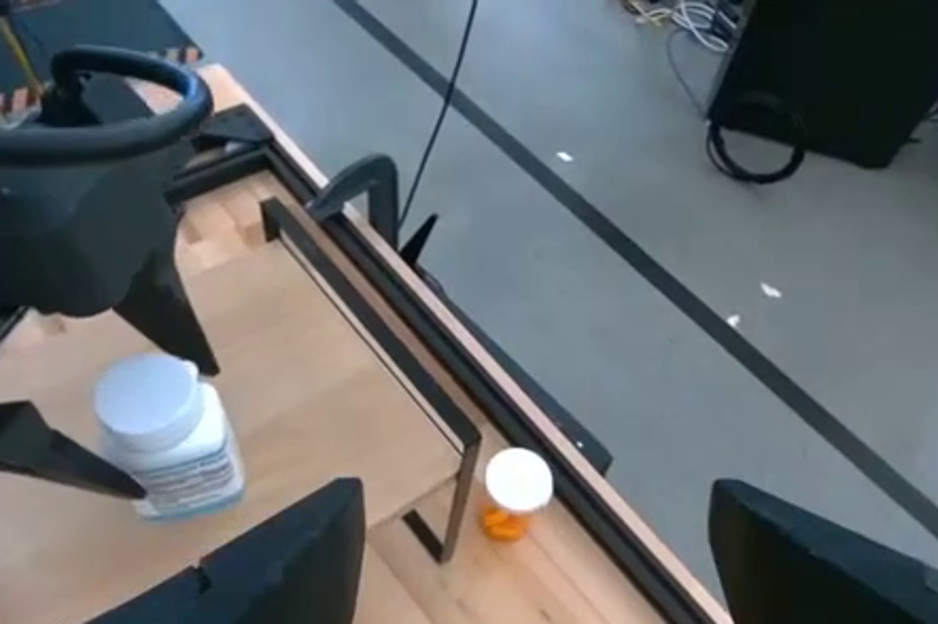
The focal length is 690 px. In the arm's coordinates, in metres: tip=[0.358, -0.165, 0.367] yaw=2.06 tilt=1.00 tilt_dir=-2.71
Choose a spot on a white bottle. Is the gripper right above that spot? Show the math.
White bottle: at (168, 442)
Where the gripper would land: below the picture
Gap right in the picture ~ -0.124 m
Gap up in the picture ~ 0.095 m
Picture right, in the arm's axes = (cos(yaw), sin(yaw)) = (cos(2.06), sin(2.06)) = (-0.470, 0.883)
Picture up, in the arm's axes = (-sin(yaw), cos(yaw)) = (-0.883, -0.470)
Move = gap right * picture right + gap up * picture up = -0.124 * (-0.470, 0.883) + 0.095 * (-0.883, -0.470) = (-0.026, -0.154) m
Goal = tip + move = (0.358, -0.165) + (-0.026, -0.154) = (0.332, -0.319) m
Distance to move = sqrt((-0.026)**2 + (-0.154)**2) = 0.156 m
Lined up (within 0.02 m)? 0.156 >= 0.02, so no
